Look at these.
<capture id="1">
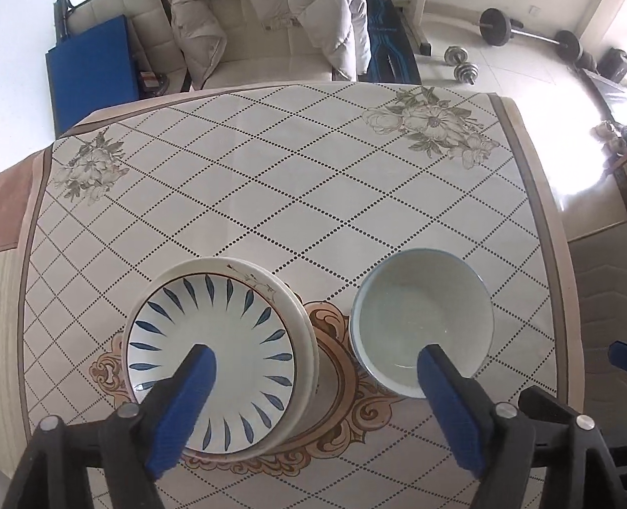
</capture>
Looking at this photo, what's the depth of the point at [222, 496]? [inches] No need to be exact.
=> 10
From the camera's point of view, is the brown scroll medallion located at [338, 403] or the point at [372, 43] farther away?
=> point at [372, 43]
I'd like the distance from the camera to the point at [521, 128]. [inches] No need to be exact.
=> 15
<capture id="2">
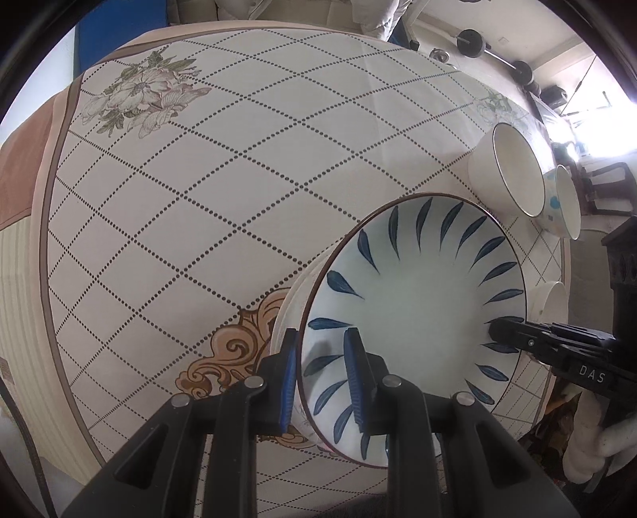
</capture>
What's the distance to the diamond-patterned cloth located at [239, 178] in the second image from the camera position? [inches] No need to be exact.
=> 8
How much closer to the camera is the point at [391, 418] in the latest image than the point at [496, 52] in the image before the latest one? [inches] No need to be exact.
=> 54
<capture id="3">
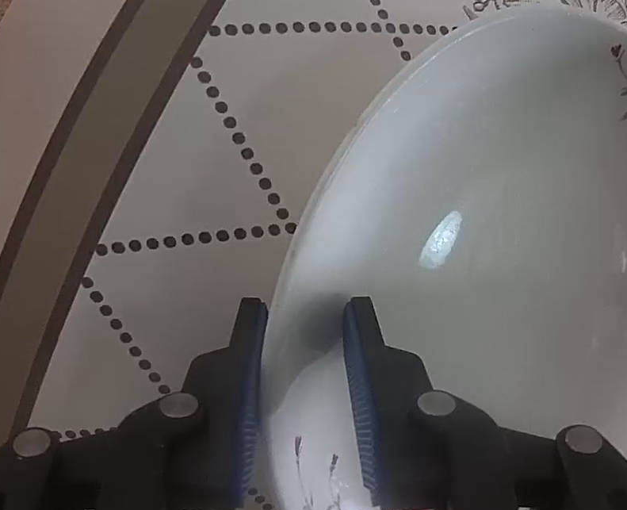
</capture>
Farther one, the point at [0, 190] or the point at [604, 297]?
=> point at [604, 297]
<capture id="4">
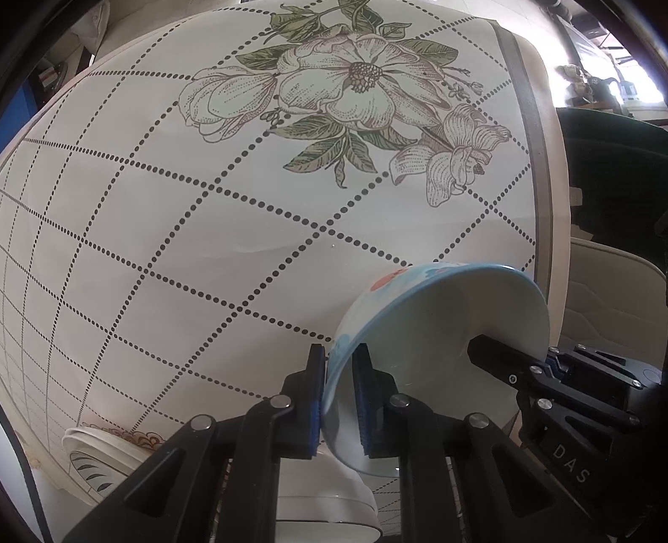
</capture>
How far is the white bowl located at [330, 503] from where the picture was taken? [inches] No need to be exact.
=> 4
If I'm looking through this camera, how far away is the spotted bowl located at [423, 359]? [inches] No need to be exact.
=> 6
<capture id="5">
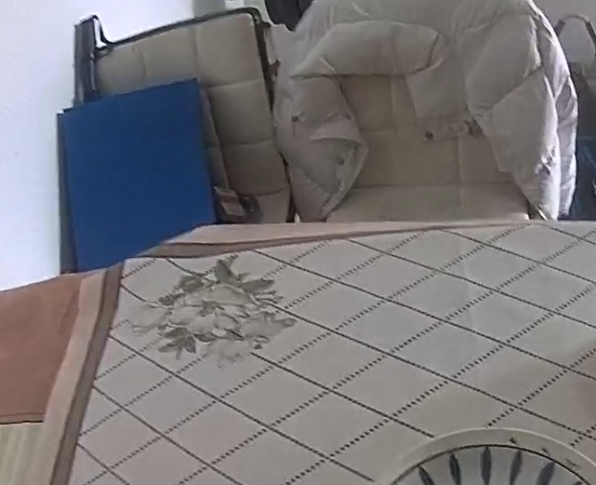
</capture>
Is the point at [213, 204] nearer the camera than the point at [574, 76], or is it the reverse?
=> point at [213, 204]
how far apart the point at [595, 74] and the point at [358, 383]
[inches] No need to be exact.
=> 80
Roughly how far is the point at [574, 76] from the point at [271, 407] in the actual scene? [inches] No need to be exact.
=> 76
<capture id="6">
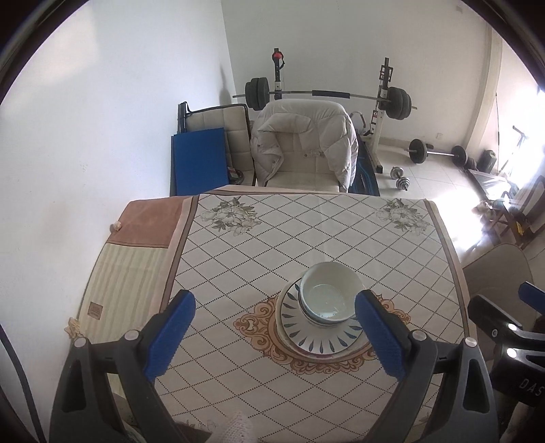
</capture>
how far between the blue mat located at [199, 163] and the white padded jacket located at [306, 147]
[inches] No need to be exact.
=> 23
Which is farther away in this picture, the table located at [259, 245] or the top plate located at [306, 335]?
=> table
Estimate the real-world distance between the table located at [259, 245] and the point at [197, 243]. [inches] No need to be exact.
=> 7
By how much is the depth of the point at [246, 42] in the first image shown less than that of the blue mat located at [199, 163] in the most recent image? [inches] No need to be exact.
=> 10
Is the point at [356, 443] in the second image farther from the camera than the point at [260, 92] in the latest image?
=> no
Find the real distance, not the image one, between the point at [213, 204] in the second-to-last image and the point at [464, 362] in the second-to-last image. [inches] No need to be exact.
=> 30
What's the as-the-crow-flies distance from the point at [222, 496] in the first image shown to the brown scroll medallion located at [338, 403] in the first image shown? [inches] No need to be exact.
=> 7
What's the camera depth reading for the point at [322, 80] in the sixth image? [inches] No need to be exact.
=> 65
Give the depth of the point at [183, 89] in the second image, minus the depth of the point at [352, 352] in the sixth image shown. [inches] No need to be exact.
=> -8
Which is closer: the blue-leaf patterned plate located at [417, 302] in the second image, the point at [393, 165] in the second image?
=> blue-leaf patterned plate located at [417, 302] in the second image
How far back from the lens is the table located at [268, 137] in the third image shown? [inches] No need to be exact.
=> 5
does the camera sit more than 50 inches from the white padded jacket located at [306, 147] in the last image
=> no
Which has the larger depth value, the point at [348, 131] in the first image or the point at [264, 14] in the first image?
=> point at [264, 14] in the first image
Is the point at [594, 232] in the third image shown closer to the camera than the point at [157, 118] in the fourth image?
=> no
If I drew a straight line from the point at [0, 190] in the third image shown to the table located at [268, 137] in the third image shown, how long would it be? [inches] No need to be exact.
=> 3
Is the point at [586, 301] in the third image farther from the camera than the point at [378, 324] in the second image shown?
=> yes
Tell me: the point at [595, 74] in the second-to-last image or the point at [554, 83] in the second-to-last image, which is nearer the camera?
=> point at [554, 83] in the second-to-last image
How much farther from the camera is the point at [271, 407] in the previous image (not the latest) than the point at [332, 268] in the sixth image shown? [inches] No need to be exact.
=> 5
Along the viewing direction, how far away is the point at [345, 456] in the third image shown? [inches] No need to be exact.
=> 5
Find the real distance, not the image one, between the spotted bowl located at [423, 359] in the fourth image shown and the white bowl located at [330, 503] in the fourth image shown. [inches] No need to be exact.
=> 4
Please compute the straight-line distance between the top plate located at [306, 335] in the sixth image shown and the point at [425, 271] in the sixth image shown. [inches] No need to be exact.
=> 15
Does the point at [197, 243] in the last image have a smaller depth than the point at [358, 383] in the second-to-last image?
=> no
